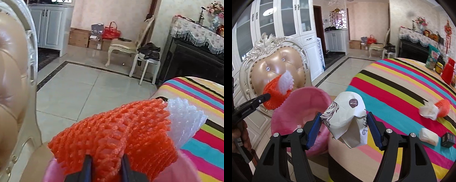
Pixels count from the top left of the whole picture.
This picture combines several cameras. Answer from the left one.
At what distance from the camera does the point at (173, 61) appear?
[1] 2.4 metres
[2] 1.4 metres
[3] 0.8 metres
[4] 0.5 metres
1
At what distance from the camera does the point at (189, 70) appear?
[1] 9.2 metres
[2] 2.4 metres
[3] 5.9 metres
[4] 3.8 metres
2
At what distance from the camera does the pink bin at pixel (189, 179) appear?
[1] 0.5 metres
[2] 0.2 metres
2
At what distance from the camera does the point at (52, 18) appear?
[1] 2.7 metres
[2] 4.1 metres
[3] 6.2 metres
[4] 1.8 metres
1
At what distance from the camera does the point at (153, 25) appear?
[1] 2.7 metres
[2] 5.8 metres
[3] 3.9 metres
1
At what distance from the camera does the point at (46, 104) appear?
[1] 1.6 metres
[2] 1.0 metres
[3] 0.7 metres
1
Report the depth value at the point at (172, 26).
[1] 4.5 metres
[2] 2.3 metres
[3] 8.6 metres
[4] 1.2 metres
2
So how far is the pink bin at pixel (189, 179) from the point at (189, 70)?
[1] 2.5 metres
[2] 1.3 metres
1
